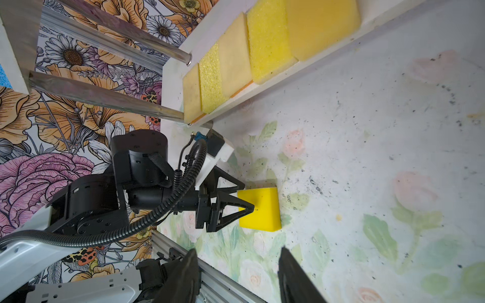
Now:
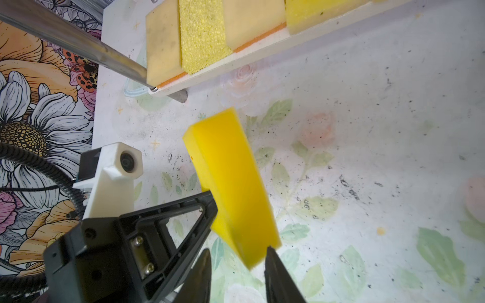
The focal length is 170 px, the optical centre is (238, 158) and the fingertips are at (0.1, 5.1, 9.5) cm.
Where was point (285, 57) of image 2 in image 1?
[271, 90]
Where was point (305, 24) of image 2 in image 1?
[264, 79]
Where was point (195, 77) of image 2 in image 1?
[211, 115]
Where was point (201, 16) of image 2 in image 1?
[211, 77]
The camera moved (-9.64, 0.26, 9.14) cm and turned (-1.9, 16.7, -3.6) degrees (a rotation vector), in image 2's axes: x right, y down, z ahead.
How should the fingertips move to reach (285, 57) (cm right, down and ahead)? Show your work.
Same point in image 1: (271, 90)
Lens distortion: small
Corrected for the turn = (271, 90) rotated by (1.9, -16.7, 3.6) degrees = (225, 85)
Disparity in x = 225 − 285 = -60 px
Pixels from centre = 225 − 238 = -13 px
Depth = (focal length × move right − pixels from centre × move ahead) / disparity = (170 × (-9.64) − (-13) × 9.14) / (-60) = (-1638.8 − (-118.82)) / (-60) = -1519.98 / (-60) = 25.3 cm
Right of the camera ≈ 7.1 cm
Down from the camera ≈ -14.0 cm
From the fingertips = (right, down, depth) − fingertips = (7.1, -14.0, 25.3) − (0.1, 5.1, 9.5) = (7.0, -19.1, 15.8) cm
Between the fingers? no
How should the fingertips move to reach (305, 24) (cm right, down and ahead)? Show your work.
Same point in image 1: (264, 79)
Lens distortion: small
Corrected for the turn = (264, 79) rotated by (1.9, -16.7, 3.6) degrees = (219, 73)
Disparity in x = 219 − 305 = -86 px
Pixels from centre = 219 − 238 = -19 px
Depth = (focal length × move right − pixels from centre × move ahead) / disparity = (170 × (-9.64) − (-19) × 9.14) / (-86) = (-1638.8 − (-173.66)) / (-86) = -1465.14 / (-86) = 17.0 cm
Right of the camera ≈ 6.8 cm
Down from the camera ≈ -12.5 cm
From the fingertips = (right, down, depth) − fingertips = (6.8, -12.5, 17.0) − (0.1, 5.1, 9.5) = (6.7, -17.6, 7.5) cm
Between the fingers? no
